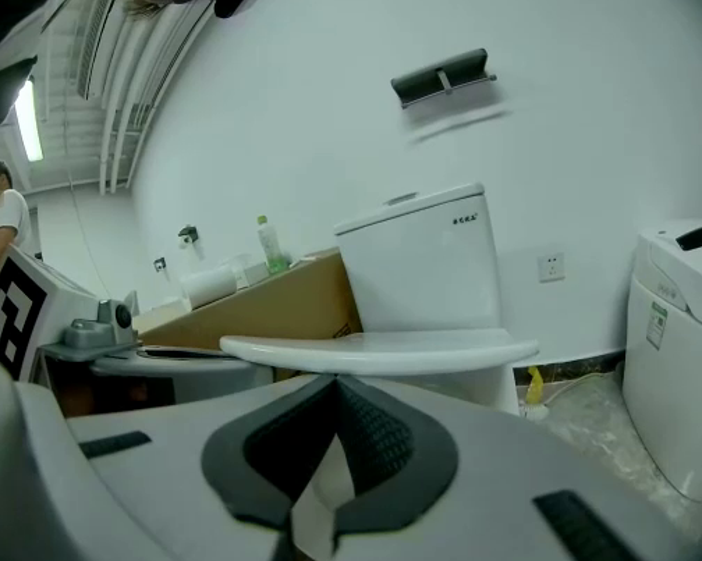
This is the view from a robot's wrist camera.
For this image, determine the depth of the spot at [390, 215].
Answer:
The spot at [390, 215] lies at roughly 0.441 meters from the camera.
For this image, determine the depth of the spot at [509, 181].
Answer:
Looking through the camera, the spot at [509, 181] is about 0.493 meters away.
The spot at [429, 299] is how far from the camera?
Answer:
Relative to the camera, the spot at [429, 299] sits at a depth of 0.457 meters.
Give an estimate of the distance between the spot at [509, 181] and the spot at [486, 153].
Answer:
The estimated distance from the spot at [486, 153] to the spot at [509, 181] is 0.102 meters.
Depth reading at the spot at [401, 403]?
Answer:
The spot at [401, 403] sits 0.077 meters from the camera.
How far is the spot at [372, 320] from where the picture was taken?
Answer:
Relative to the camera, the spot at [372, 320] sits at a depth of 0.549 meters.
